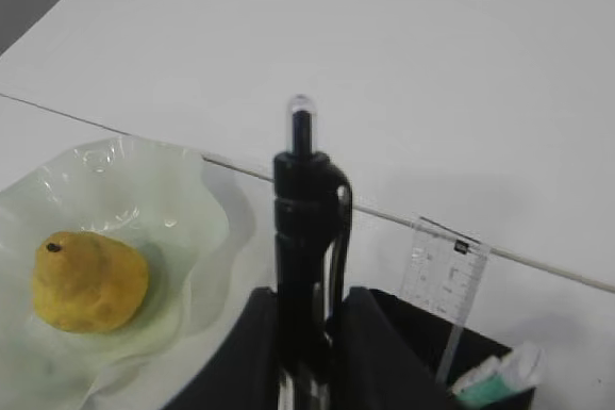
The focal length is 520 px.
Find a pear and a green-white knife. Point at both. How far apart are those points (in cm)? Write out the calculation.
Pear: pixel (86, 282), depth ≈ 33.1 cm
Green-white knife: pixel (498, 377), depth ≈ 19.1 cm
Offset in the image plane ≈ 21.0 cm
Depth offset = 33.1 − 19.1 = 14.0 cm
Total distance = √(offset in the image plane² + depth offset²) = √(21.0² + 14.0²) = 25.2 cm
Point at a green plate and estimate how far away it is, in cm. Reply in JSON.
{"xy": [188, 198], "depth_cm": 38.8}
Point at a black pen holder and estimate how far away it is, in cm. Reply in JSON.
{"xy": [422, 325], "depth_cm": 21.9}
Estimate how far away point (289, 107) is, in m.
0.470
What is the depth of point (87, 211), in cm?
43.6
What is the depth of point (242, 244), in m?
0.395
